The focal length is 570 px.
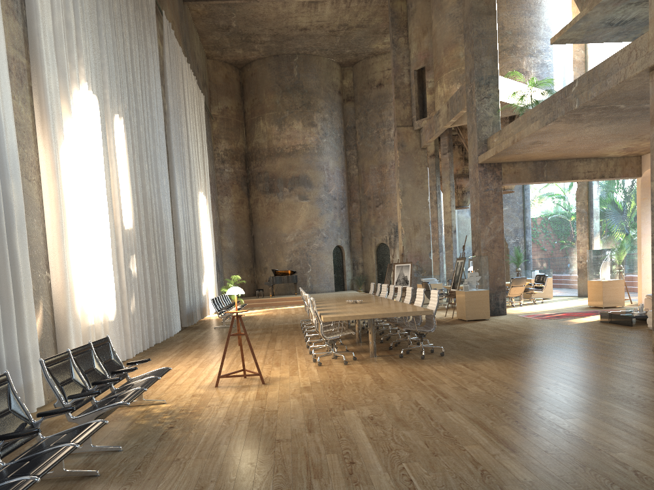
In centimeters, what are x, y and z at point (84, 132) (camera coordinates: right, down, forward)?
(-364, -167, 894)

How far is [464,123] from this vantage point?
18.4 meters

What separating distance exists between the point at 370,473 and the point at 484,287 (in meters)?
52.1

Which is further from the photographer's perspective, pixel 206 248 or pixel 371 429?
pixel 206 248

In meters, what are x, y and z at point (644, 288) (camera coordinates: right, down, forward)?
(8.30, 1.13, 14.97)

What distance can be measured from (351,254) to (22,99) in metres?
23.2

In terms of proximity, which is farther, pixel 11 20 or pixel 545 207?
pixel 545 207

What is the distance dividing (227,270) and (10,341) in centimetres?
2209

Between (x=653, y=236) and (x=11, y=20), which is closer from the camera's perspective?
(x=11, y=20)

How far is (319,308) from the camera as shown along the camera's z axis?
10.1m

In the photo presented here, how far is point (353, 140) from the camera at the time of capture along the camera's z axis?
30.2 m

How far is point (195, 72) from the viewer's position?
928 inches

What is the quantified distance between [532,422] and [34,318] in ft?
17.6

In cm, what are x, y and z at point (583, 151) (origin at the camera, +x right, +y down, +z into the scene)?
(606, -218, 1395)

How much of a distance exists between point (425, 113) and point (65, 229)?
699 inches

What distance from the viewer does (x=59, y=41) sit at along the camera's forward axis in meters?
8.21

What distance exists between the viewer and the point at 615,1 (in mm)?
11550

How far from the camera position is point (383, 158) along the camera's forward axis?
28693 mm

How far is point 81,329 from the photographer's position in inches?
312

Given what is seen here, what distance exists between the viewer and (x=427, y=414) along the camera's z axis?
5300mm

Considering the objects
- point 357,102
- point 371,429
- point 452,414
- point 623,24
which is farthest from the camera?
point 357,102

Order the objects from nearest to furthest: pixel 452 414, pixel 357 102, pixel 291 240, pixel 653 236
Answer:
1. pixel 452 414
2. pixel 653 236
3. pixel 291 240
4. pixel 357 102

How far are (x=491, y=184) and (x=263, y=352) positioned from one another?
7737mm
